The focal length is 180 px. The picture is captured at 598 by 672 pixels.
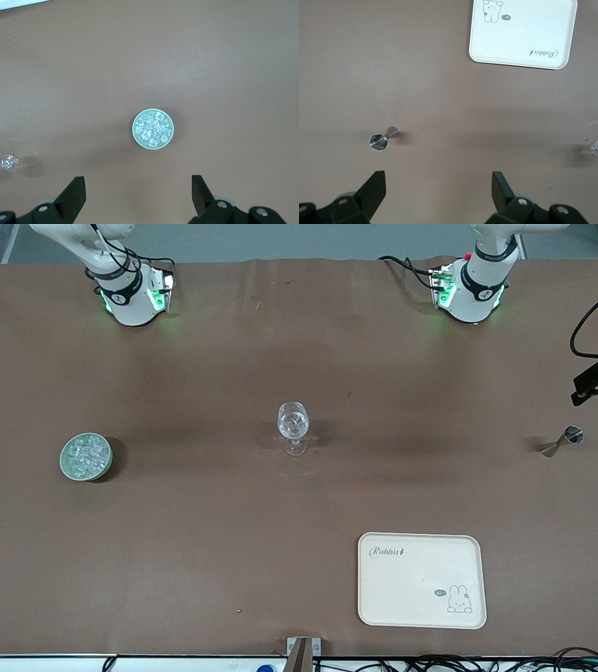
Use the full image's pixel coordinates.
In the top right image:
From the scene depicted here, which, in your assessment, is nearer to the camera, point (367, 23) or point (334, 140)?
point (367, 23)

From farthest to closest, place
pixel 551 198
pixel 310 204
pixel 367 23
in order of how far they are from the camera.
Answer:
pixel 551 198 > pixel 367 23 > pixel 310 204

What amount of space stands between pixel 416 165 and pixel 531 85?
454 mm

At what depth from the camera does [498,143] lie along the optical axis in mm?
594

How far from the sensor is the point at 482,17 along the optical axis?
543 mm

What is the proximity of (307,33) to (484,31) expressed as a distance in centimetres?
53.8

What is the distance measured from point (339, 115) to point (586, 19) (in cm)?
82.4

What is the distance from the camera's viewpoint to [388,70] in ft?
1.84

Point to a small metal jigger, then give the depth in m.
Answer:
(382,140), 0.488 m

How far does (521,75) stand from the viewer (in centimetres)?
56.8

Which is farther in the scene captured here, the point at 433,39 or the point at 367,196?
the point at 433,39

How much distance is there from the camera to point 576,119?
587mm

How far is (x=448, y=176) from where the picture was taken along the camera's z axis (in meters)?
0.61

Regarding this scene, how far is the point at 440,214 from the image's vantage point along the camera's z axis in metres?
0.62

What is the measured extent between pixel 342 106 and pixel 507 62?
54.0 centimetres

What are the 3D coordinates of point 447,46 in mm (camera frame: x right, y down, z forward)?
(-8, -208, 555)

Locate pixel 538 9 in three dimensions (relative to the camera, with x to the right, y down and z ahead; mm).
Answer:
(269, -316, 542)

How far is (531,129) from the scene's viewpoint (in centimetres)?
59.0
